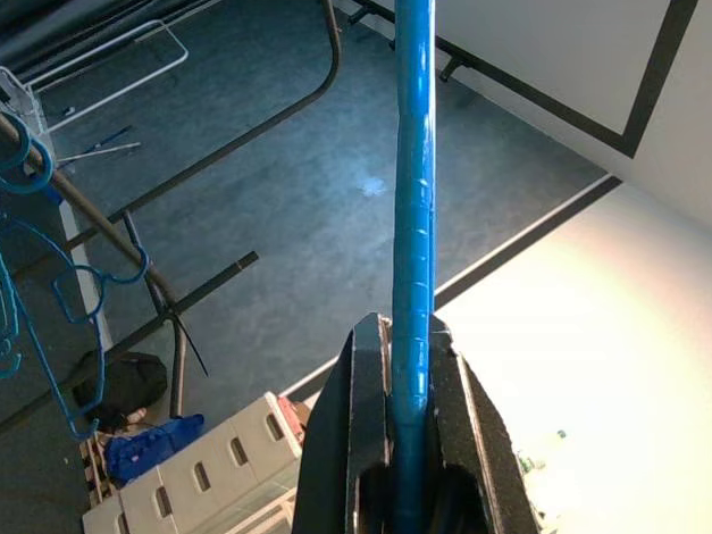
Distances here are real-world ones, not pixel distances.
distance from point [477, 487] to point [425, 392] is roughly 17 mm
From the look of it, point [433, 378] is 79 mm from the camera.
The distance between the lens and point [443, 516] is 67 mm.
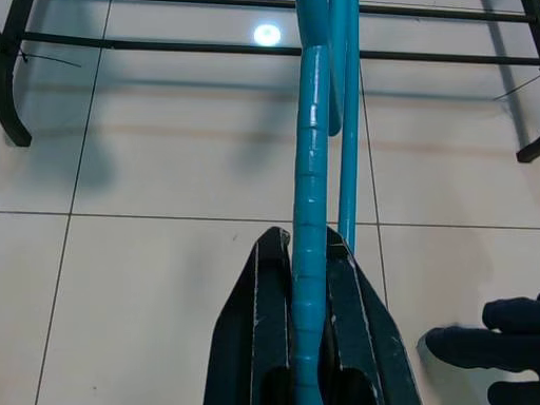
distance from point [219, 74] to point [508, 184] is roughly 638 mm
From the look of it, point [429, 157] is 874 mm from the camera.
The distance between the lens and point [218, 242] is 767 mm.
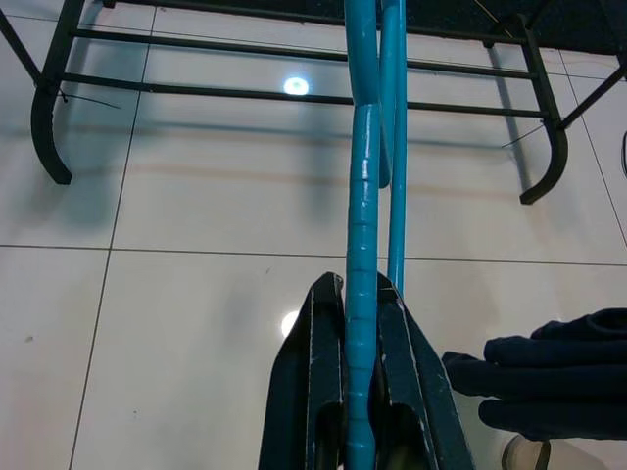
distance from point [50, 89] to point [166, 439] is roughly 633 mm
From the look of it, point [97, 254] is 735 mm from the camera.
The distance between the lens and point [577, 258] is 894 mm.
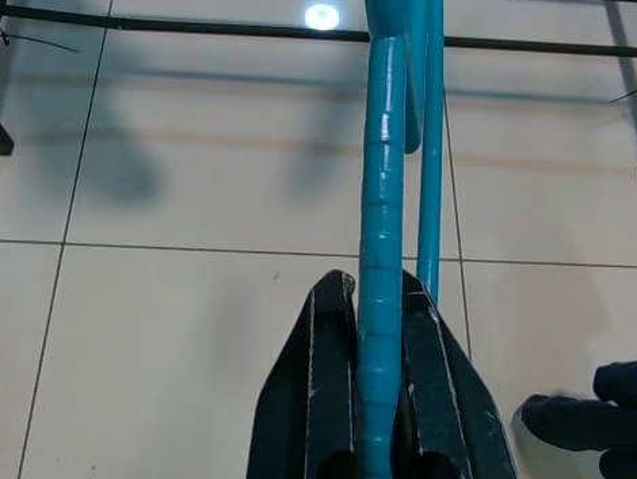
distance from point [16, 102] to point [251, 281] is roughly 456 mm
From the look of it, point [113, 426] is 688 mm from the camera.
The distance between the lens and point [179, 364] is 720 mm.
